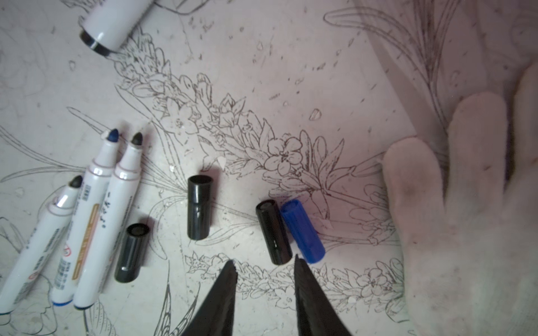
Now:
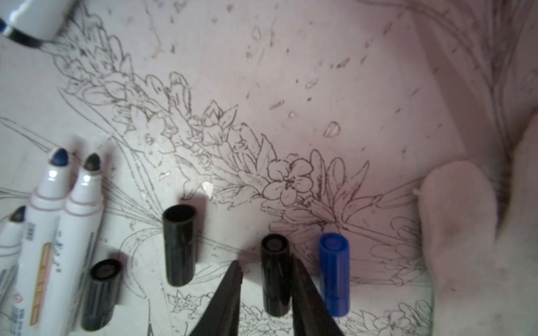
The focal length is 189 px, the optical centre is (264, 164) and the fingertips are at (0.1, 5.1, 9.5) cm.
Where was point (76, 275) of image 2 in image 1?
[115, 233]
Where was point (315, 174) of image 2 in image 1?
[304, 149]
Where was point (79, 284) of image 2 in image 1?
[115, 242]
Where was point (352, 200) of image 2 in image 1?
[333, 171]
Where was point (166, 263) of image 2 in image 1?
[188, 220]
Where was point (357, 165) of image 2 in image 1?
[335, 142]
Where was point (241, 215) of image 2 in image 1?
[247, 183]
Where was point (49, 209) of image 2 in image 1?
[102, 175]
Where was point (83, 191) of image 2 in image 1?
[129, 160]
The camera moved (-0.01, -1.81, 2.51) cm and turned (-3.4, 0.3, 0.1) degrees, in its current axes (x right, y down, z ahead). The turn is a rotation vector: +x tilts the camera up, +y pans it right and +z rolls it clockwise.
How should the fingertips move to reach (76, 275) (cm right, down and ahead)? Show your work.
Match in image 1: (115, 233)
Lens distortion: small
Corrected for the turn = (115, 233) rotated by (3.4, -0.3, -0.1) degrees = (116, 221)
Parallax in y = 221 - 275 = -54 px
Pixels from centre = 221 - 164 = 57 px
Depth = (focal length * move down - pixels from centre * move ahead) / parallax = (189 * (-1.81) - 57 * 2.51) / (-54) = (-342.09 - 143.07) / (-54) = -485.16 / (-54) = 9.0 cm
Right of the camera ≈ -8.9 cm
Down from the camera ≈ 4.9 cm
From the fingertips = (right, down, depth) - fingertips = (-8.9, 4.9, 9.0) - (0.1, 5.1, 9.5) = (-9.0, -0.2, -0.5) cm
Between the fingers? no
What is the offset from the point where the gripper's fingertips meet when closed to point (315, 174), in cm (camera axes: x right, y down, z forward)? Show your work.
Match in image 1: (304, 149)
Lens distortion: small
Corrected for the turn = (304, 149) rotated by (3.4, -0.3, -0.1) degrees = (303, 138)
Parallax in y = 138 - 174 = -36 px
Pixels from centre = 138 - 164 = -26 px
Depth = (focal length * move down - pixels from centre * move ahead) / parallax = (189 * (-1.81) - (-26) * 2.51) / (-36) = (-342.09 - (-65.26)) / (-36) = -276.83 / (-36) = 7.7 cm
Right of the camera = (x - centre x) * depth / focal length = (315 - 264) * 7.7 / 189 = 2.1 cm
Down from the camera = (y - centre y) * depth / focal length = (174 - 164) * 7.7 / 189 = 0.4 cm
From the fingertips = (right, down, depth) - fingertips = (2.1, 0.4, 7.7) - (0.1, 5.1, 9.5) = (2.0, -4.7, -1.8) cm
Between the fingers? no
